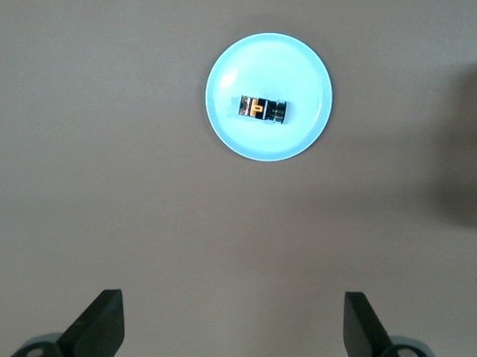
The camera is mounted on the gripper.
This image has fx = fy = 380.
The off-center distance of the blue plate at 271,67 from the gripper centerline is 3 centimeters right.
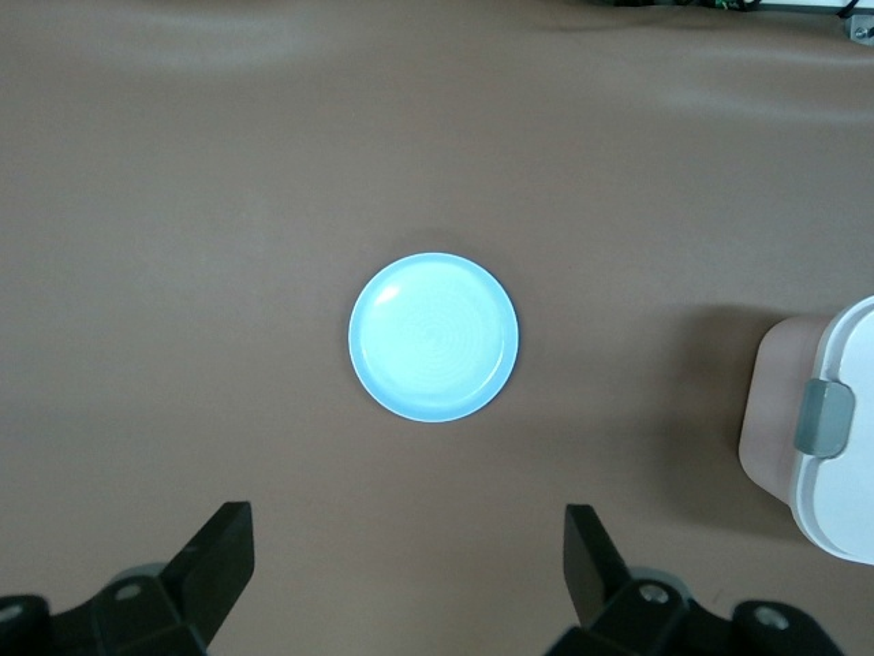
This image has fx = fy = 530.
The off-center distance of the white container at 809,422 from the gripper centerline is 33 centimeters right.
